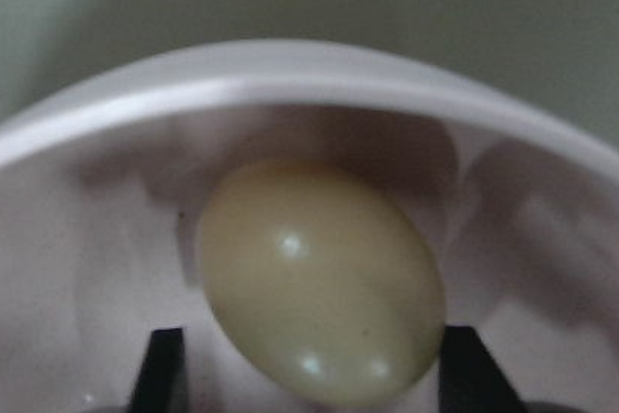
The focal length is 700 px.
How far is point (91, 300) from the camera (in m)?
0.161
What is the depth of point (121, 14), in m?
0.143
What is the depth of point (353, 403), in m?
0.131
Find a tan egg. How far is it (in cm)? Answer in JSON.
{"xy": [318, 282], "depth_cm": 12.4}
